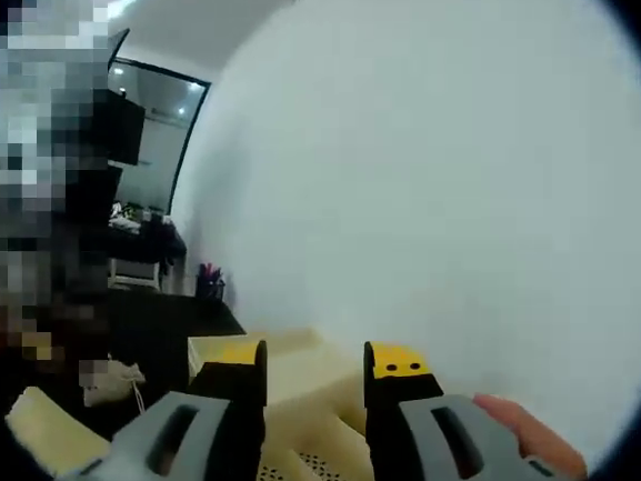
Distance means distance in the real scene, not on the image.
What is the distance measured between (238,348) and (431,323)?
0.24 metres

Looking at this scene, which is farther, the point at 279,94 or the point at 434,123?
the point at 279,94

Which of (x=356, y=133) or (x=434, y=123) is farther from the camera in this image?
(x=356, y=133)

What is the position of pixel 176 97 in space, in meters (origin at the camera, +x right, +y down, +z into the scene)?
(-1.563, -1.537, 1.829)

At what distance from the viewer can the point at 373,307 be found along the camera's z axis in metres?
0.32

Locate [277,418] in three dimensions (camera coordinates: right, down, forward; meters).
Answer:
(-0.045, 0.190, 0.195)

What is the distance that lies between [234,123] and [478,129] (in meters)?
0.97

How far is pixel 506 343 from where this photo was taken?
0.18 m

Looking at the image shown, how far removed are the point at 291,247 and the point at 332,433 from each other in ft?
1.14

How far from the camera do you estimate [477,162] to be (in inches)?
8.88

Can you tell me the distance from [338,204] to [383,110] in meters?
0.18

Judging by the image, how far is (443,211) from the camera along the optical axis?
0.26 meters

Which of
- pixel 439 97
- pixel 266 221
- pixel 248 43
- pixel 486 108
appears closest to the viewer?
pixel 486 108

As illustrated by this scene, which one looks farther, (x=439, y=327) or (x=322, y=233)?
(x=322, y=233)

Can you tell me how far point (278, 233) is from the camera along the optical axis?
51.5 cm

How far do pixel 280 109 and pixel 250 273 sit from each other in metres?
0.47

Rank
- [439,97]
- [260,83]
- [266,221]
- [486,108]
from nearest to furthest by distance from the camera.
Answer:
[486,108], [439,97], [266,221], [260,83]

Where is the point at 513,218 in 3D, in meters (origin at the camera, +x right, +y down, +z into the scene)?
(0.210, -0.022, 0.191)

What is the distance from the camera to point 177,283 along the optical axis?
1.32 metres

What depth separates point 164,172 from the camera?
2.00 m

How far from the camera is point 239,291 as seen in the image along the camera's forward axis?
2.076 feet

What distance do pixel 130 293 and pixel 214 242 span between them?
392 mm

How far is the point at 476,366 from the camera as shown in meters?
0.20
